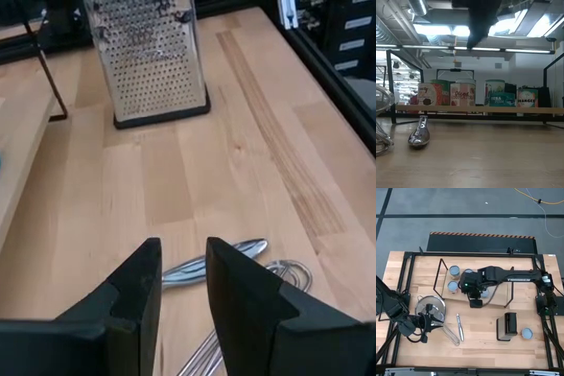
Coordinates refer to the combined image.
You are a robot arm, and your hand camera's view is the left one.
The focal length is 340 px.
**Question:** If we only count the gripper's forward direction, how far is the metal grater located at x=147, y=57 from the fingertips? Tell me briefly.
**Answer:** Estimated 314 millimetres.

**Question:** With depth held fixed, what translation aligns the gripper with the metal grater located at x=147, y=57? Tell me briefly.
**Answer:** Shift it 15 millimetres to the left and 68 millimetres up.

